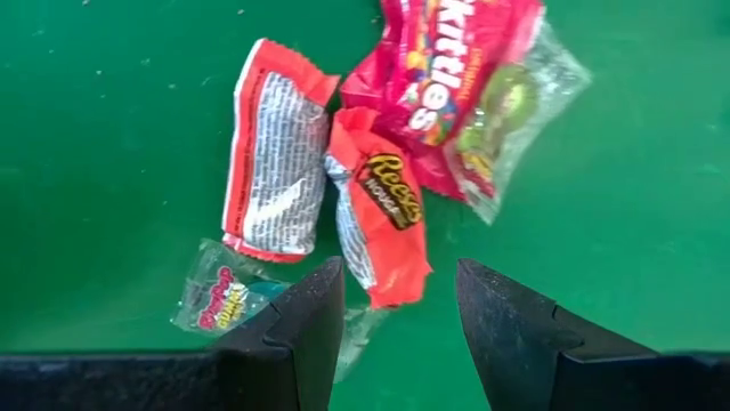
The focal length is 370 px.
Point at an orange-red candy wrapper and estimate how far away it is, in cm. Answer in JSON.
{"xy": [381, 228], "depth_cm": 13.3}
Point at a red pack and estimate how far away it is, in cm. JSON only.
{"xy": [449, 38], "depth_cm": 13.2}
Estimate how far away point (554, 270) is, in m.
0.172
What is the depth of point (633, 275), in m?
0.179
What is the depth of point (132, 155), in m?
0.136
